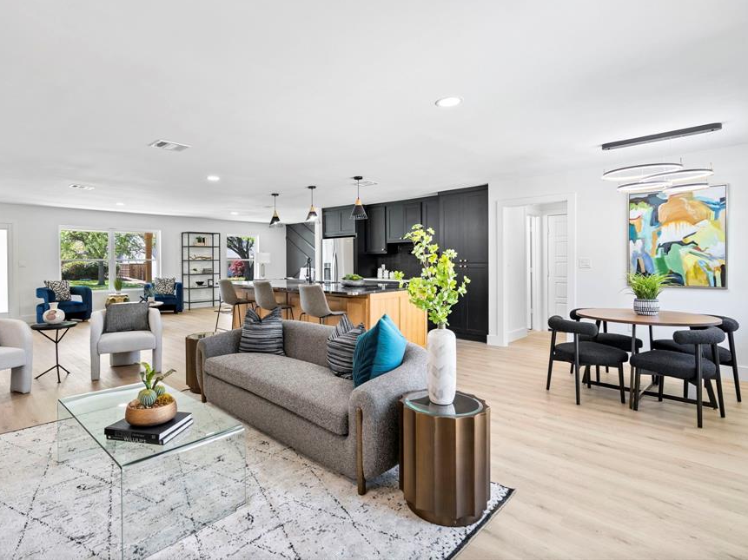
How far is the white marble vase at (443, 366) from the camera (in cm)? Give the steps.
Opposite edges: (441, 328), (442, 405)
Actual size ≈ 38.5 cm
Apparent size = √((442 − 441)² + (405 − 328)²) = 77 px
Focal length ≈ 430 px
Depth = focal length × actual size / apparent size = 430 × 38.5 / 77 = 215.0 cm
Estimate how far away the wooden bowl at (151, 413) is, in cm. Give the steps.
Opposite edges: (124, 414), (176, 414)
Actual size ≈ 26.5 cm
Apparent size = 176 − 124 = 52 px
Depth = focal length × actual size / apparent size = 430 × 26.5 / 52 = 219.1 cm
